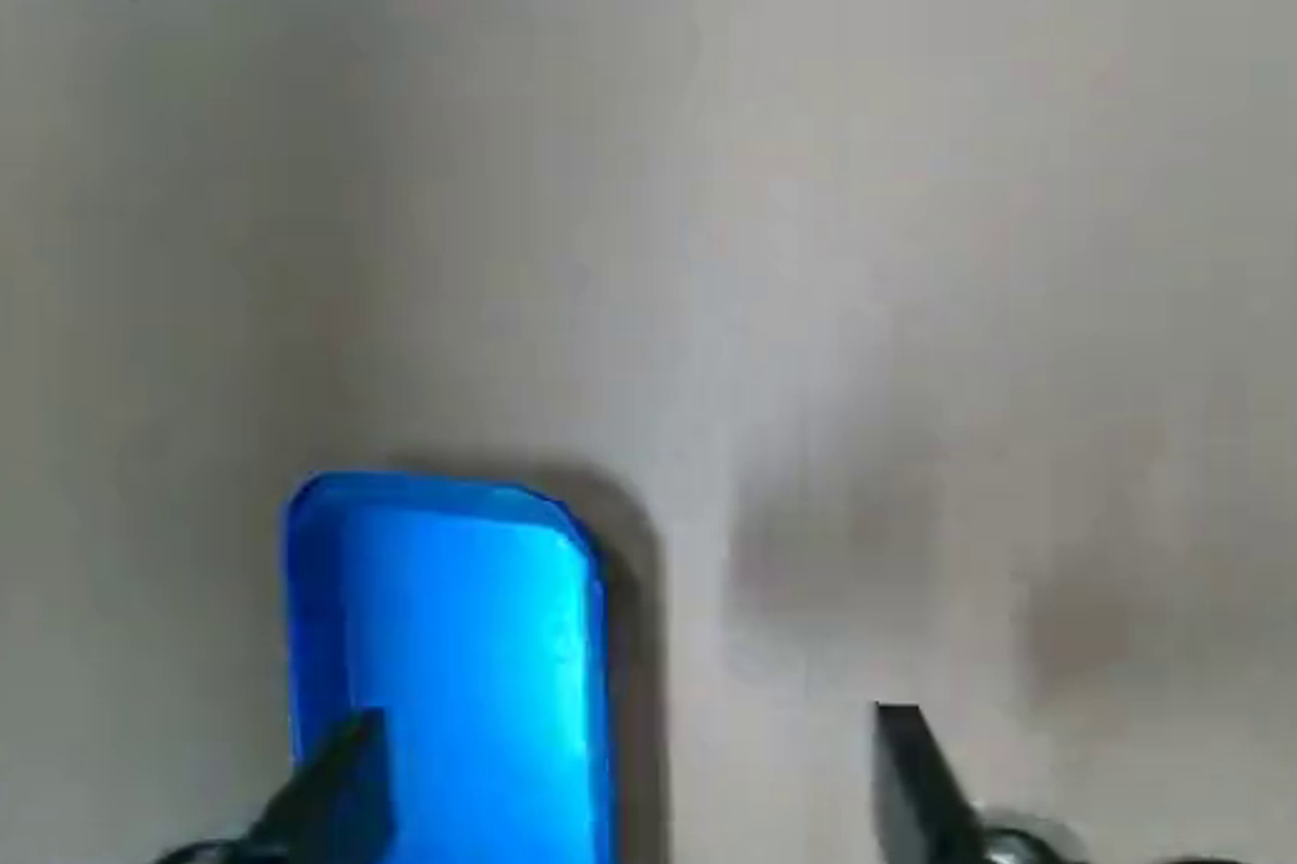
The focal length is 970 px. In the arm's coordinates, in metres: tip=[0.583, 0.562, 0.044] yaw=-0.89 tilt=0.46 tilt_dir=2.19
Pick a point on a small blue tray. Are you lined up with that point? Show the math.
Small blue tray: at (449, 707)
Going straight down, the gripper lands at: (739, 645)
Offset right in the picture ≈ -0.072 m
Offset up in the picture ≈ -0.025 m
Picture right, in the arm's axes = (cos(yaw), sin(yaw)) = (cos(-0.89), sin(-0.89)) = (0.629, -0.777)
Picture up, in the arm's axes = (-sin(yaw), cos(yaw)) = (0.777, 0.629)
Move = offset right · picture right + offset up · picture up = -0.072 · (0.629, -0.777) + (-0.025) · (0.777, 0.629) = (-0.065, 0.040) m
Goal = tip + move = (0.583, 0.562) + (-0.065, 0.040) = (0.518, 0.602) m
Length of the move = √((-0.065)² + 0.040²) = 0.076 m
Lined up (within 0.02 m)? 0.076 ≥ 0.02, so no
